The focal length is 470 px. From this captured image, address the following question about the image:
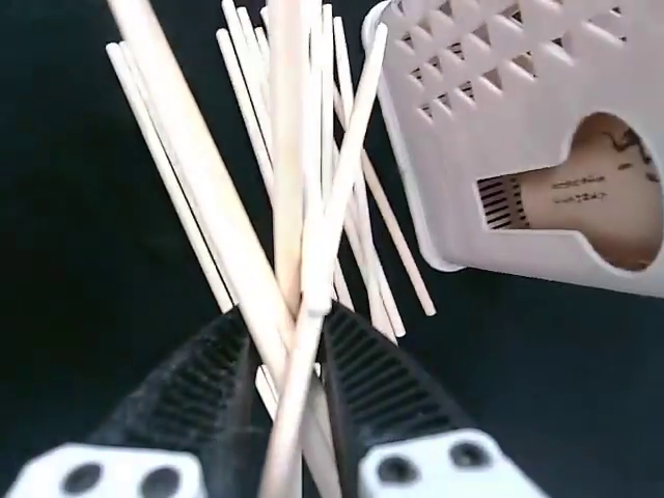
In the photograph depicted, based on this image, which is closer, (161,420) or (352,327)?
(161,420)

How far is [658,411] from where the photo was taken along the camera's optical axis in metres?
0.308

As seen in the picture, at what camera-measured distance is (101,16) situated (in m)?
0.200

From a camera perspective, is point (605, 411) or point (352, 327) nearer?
point (352, 327)

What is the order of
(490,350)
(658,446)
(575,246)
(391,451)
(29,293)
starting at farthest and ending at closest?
(658,446), (490,350), (29,293), (575,246), (391,451)

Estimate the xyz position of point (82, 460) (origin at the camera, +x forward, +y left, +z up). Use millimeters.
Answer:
(75, 39, -34)

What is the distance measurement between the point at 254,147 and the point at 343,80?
5.7 centimetres

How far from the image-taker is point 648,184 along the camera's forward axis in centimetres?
12.9

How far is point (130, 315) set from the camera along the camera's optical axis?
0.676 ft

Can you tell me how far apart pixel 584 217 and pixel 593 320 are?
0.166 meters

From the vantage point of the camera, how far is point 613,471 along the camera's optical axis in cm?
29.6

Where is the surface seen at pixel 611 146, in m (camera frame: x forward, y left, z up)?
(0.137, -0.083, 0.028)

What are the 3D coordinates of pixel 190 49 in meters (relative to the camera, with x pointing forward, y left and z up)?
(0.212, 0.061, 0.087)

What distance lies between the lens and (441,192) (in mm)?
223

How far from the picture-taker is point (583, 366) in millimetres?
287

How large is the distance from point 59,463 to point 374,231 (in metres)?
0.185

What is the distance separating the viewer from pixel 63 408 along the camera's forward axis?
0.199 metres

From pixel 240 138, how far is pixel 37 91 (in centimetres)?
8.3

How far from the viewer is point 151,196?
0.208 m

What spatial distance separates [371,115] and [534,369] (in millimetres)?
174

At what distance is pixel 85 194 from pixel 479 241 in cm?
17.1

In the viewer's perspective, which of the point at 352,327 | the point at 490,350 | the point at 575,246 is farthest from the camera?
the point at 490,350

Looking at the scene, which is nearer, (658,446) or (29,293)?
(29,293)
